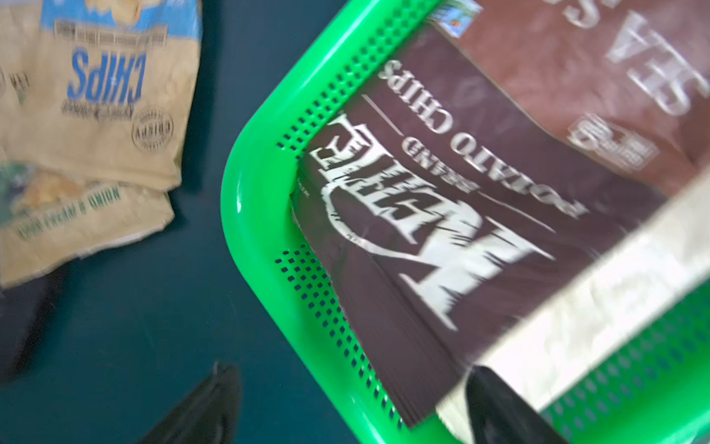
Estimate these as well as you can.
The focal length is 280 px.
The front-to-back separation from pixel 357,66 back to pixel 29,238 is 105 millimetres.
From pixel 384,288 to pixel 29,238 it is 379 millimetres.
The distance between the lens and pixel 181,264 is 298 millimetres.
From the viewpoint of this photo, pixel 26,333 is 324 millimetres away.
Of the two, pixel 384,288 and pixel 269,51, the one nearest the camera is pixel 384,288.
